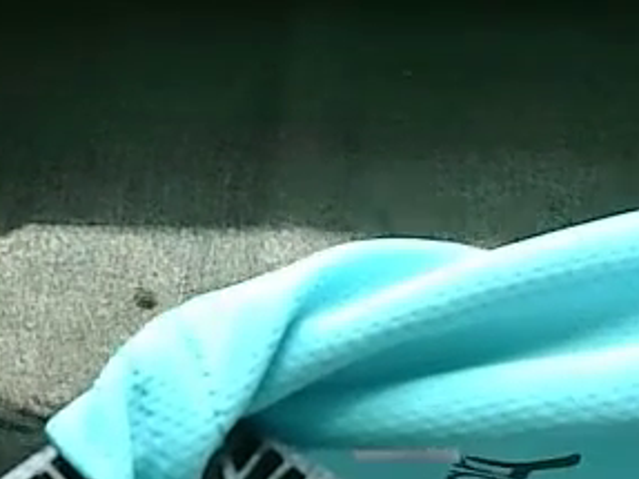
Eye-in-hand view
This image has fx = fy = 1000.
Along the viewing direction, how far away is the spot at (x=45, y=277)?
Its depth is about 18.2 inches.
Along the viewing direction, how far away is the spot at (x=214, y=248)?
Its depth is about 17.8 inches.
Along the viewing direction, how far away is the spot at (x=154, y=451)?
Its depth is about 4.7 inches.
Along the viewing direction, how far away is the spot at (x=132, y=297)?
Its depth is about 17.6 inches.
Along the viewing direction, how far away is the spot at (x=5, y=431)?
Its depth is about 16.7 inches.
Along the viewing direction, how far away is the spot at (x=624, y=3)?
Its depth is about 18.8 inches.
